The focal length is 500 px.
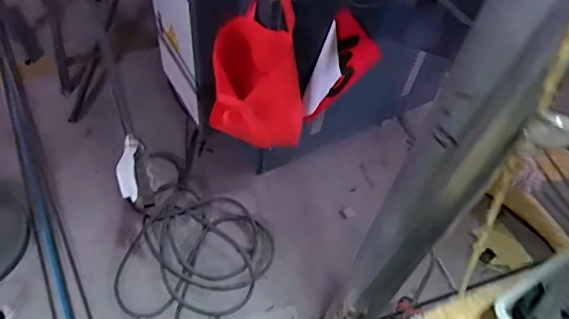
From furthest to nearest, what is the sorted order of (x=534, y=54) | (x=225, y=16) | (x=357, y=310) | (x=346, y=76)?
1. (x=346, y=76)
2. (x=225, y=16)
3. (x=357, y=310)
4. (x=534, y=54)

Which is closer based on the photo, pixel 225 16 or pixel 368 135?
pixel 225 16

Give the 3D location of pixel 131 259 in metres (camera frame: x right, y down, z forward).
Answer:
(-0.529, 0.346, 1.707)

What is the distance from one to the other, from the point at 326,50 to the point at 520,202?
1.086 m

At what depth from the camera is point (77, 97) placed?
210.3cm

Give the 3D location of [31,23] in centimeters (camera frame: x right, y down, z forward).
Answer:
(-123.5, -66.7, 239.7)

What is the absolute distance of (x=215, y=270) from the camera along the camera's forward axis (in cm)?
170.2

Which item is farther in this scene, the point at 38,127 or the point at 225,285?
the point at 38,127

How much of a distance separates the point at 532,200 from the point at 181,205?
1.322 meters

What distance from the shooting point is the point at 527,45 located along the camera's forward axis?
0.498 m

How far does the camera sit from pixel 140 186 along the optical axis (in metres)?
1.249

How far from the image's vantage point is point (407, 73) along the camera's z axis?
1.751 meters

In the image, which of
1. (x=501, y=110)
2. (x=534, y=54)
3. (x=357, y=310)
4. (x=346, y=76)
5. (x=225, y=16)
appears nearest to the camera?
(x=534, y=54)

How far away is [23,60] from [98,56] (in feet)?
1.284

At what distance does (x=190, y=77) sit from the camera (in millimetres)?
1557

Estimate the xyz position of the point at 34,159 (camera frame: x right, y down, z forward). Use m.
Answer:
(-1.006, -0.001, 1.966)

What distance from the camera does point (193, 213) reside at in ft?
5.961

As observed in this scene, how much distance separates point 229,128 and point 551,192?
4.476ft

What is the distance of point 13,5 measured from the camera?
2.238 m

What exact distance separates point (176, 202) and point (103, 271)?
1.139 ft

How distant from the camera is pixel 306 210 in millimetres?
1864

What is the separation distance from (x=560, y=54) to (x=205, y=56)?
1099 mm

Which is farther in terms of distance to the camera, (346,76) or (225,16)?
(346,76)
